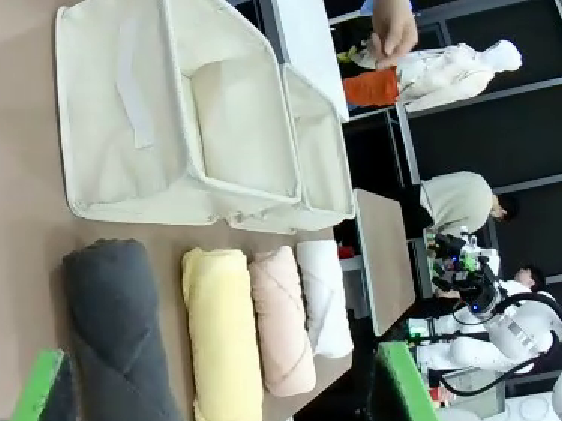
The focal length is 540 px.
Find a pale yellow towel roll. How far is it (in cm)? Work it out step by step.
Position in the image: (228, 402)
Endpoints: (192, 345), (255, 339)
Span in pixels = √((255 - 192)² + (345 - 339)²) = 63 px
Actual span ≈ 7.1 cm
Distance from the camera = focal length · actual span / span in pixels = 540 · 7.1 / 63 = 60.9 cm
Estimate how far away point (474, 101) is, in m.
4.236
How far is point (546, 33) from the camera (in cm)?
391.1
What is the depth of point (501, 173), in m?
4.111
